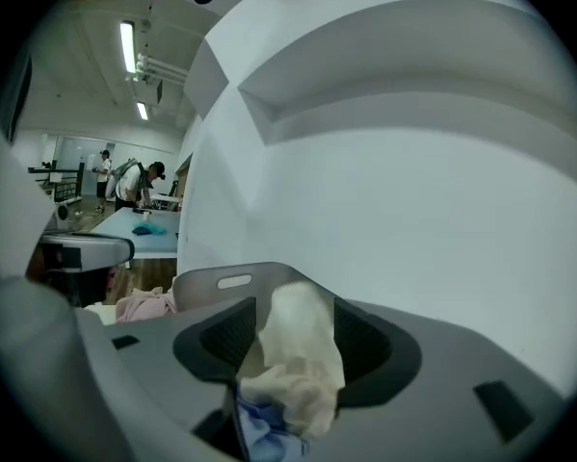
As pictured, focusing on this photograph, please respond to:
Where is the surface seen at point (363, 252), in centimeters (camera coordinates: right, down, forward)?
(12.9, 3.8, 23.2)

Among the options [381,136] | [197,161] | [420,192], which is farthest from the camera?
[197,161]

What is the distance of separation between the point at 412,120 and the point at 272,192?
0.372 metres

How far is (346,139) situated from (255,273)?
35.3 centimetres

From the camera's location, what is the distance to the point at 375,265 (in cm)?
21.6

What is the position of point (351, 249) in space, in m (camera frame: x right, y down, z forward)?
(0.113, 0.034, 0.249)

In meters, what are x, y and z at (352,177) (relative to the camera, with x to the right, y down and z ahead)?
(0.120, -0.102, 0.253)

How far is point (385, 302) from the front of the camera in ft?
0.644

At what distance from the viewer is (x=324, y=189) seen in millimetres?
295

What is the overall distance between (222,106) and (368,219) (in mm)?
498

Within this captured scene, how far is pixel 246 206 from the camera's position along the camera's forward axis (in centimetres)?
49.0

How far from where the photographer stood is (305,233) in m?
0.324

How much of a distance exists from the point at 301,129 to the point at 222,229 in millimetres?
386

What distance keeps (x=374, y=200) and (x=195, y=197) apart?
443 mm

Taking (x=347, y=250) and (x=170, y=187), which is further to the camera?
(x=170, y=187)

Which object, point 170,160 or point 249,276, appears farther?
point 170,160

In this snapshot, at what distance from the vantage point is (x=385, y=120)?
0.201 metres

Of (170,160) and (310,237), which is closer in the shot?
(310,237)

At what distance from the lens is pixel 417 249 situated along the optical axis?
172mm

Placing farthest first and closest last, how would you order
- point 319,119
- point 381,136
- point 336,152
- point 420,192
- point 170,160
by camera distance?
point 170,160
point 319,119
point 336,152
point 381,136
point 420,192

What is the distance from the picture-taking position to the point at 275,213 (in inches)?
15.88

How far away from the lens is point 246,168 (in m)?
0.451

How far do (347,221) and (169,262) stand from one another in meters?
2.325
